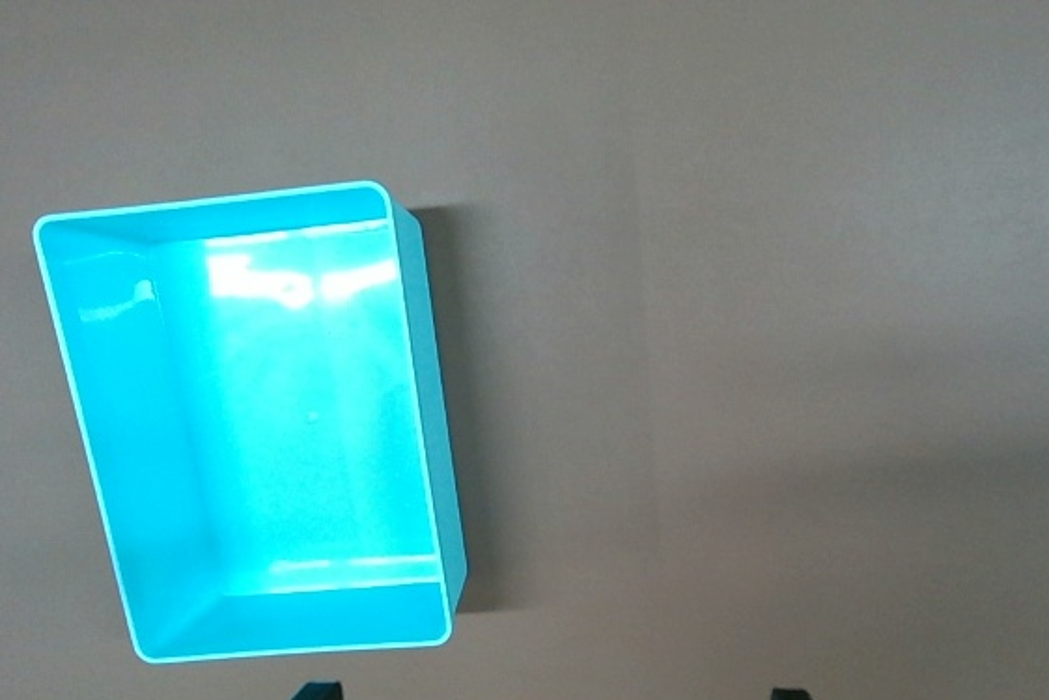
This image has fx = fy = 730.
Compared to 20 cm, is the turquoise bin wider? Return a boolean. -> true
